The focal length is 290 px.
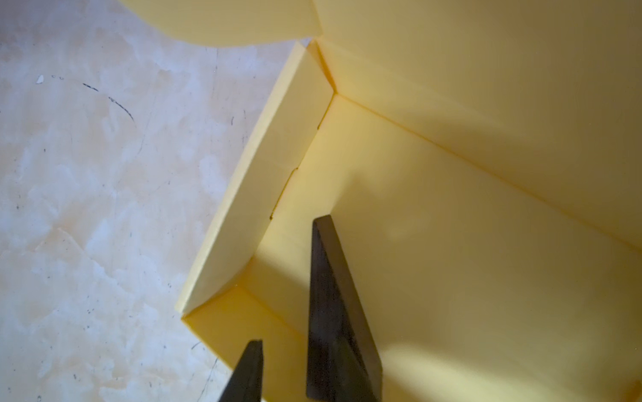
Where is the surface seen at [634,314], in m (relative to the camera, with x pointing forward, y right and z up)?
(0.105, 0.102, -0.035)

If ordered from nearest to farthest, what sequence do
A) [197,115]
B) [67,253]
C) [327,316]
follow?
1. [327,316]
2. [197,115]
3. [67,253]

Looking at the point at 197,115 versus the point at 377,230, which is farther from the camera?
the point at 197,115

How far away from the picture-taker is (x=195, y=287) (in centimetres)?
10.3

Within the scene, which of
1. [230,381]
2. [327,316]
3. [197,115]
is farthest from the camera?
[197,115]

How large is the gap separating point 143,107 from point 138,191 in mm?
45

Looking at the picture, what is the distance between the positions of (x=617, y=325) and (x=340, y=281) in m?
0.091

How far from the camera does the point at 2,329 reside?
18.5 cm

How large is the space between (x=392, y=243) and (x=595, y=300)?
0.066 m

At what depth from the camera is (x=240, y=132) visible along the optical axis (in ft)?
0.466

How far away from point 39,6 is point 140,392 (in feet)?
0.796

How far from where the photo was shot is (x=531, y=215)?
109mm

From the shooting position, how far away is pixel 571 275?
108 millimetres

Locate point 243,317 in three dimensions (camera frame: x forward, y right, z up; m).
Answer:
(0.120, -0.033, -0.046)

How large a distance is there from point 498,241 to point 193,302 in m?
0.116

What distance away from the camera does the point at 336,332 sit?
103mm

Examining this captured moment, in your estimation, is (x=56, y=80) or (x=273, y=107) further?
(x=56, y=80)

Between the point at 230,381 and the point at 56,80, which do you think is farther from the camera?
the point at 56,80

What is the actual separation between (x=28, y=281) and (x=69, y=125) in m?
0.105

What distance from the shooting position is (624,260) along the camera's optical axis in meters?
0.104

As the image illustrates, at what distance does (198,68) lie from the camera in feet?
0.482

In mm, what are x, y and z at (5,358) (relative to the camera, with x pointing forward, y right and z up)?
(185, -225, -105)

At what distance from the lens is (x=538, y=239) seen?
0.358ft
